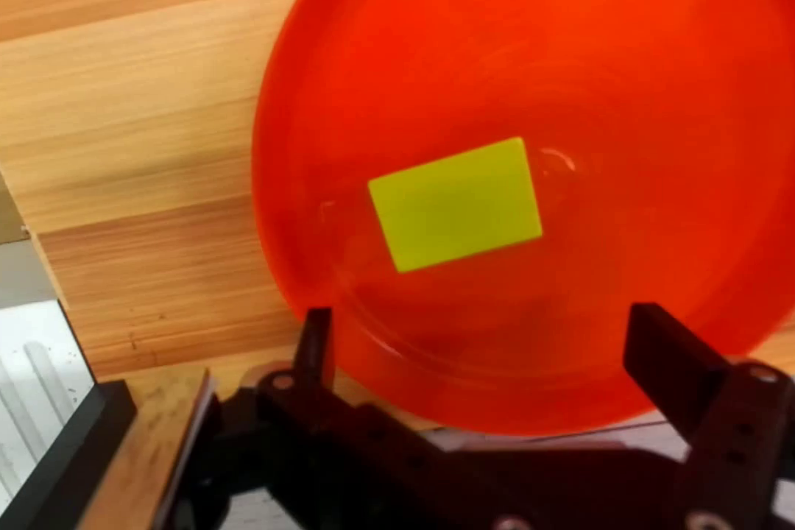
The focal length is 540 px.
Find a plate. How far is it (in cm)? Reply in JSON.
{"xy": [641, 185], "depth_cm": 18.3}
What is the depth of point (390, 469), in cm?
8.3
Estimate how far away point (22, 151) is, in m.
0.180
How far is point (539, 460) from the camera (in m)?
0.094
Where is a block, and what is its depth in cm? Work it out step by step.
Position in the image: (456, 205)
Opposite edges: (381, 227), (533, 185)
Apparent size = sqrt((533 - 381)**2 + (227 - 185)**2) = 158 px
True size ~ 4.2 cm
Distance from the camera = focal length * true size / apparent size = 540 * 4.2 / 158 = 14.4 cm
